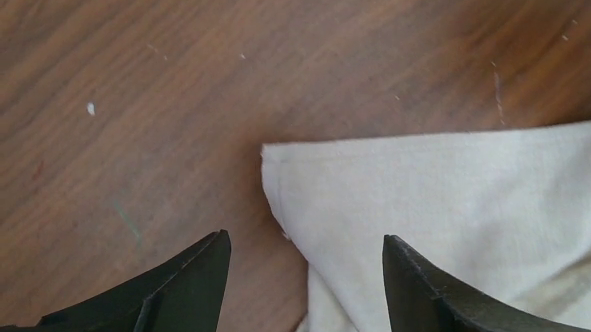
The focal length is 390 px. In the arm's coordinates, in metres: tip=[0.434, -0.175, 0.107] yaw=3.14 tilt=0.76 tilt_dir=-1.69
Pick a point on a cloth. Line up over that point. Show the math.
Cloth: at (527, 214)
Spot straight below the gripper: (296, 209)
Offset right in the picture ≈ 0.152 m
Offset up in the picture ≈ -0.009 m
Picture right, in the arm's axes = (cos(yaw), sin(yaw)) = (cos(3.14), sin(3.14)) = (-1.000, 0.002)
Picture up, in the arm's axes = (-sin(yaw), cos(yaw)) = (-0.002, -1.000)
Move = offset right · picture right + offset up · picture up = 0.152 · (-1.000, 0.002) + (-0.009) · (-0.002, -1.000) = (-0.152, 0.009) m
Target = tip + move = (0.434, -0.175) + (-0.152, 0.009) = (0.282, -0.166) m
Length of the move = √((-0.152)² + 0.009²) = 0.152 m
Lined up already (within 0.02 m)? 0.152 ≥ 0.02, so no
